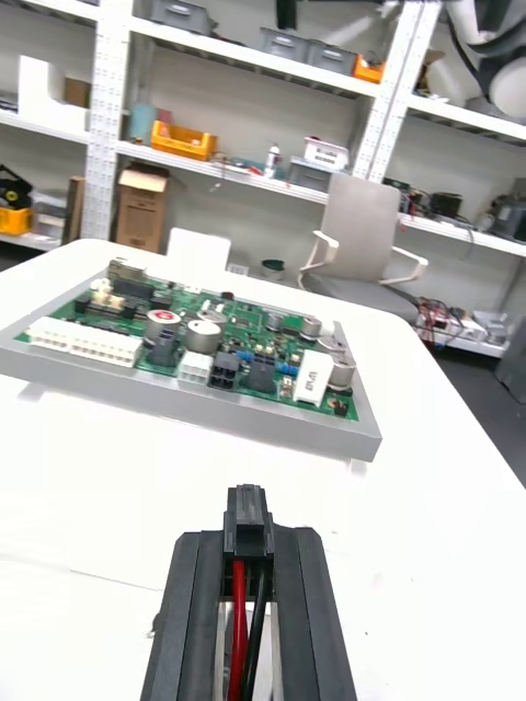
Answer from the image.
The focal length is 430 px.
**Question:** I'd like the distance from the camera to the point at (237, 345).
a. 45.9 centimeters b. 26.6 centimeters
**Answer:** b

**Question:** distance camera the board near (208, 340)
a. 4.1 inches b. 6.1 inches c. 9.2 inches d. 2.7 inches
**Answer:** c

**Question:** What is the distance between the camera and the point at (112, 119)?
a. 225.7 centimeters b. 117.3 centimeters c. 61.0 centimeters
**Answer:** a

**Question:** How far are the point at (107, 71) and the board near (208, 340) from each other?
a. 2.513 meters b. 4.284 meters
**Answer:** a

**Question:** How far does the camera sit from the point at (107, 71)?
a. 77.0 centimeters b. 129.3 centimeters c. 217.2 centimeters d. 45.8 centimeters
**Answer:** c

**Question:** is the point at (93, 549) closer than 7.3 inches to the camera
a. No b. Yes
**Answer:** a

